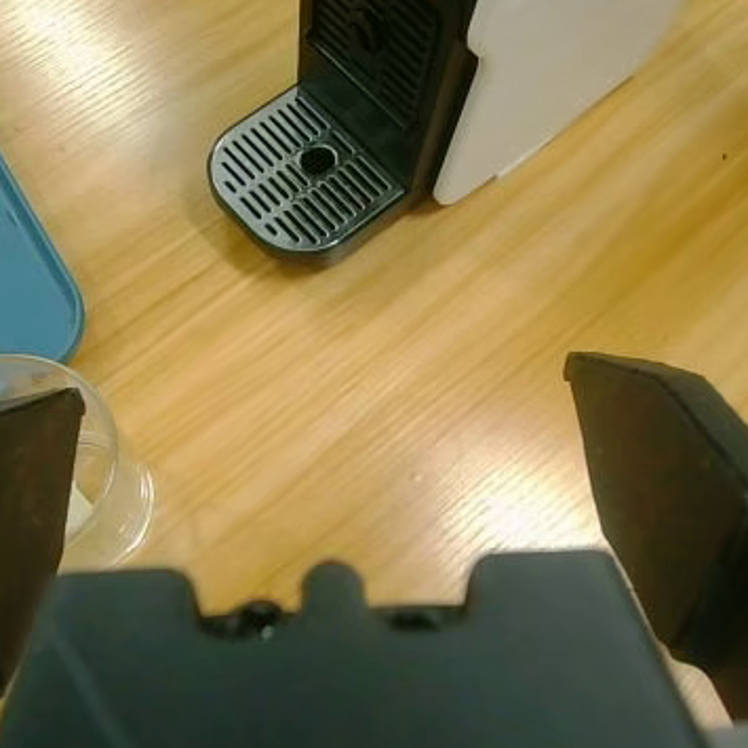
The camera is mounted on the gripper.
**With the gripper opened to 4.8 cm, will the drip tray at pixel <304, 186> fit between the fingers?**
No.

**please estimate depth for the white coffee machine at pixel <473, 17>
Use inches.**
Maybe 8.6 in.

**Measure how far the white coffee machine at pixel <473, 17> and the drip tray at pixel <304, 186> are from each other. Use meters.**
Roughly 0.110 m.

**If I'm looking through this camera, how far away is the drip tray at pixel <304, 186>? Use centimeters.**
Maybe 30.7 cm.

